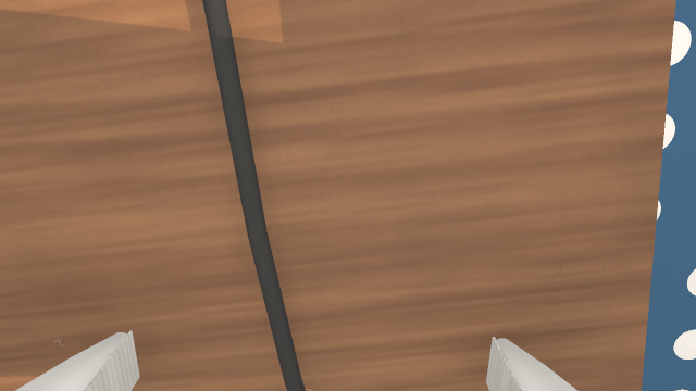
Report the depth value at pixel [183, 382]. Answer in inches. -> approximately 5.3 in
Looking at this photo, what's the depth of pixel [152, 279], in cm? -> approximately 12.5 cm
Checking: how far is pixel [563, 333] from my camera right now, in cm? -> approximately 12.9 cm
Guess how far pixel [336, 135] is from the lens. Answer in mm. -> approximately 112 mm
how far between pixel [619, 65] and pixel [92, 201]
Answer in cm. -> approximately 13.7 cm
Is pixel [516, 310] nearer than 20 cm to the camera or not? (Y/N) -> Y
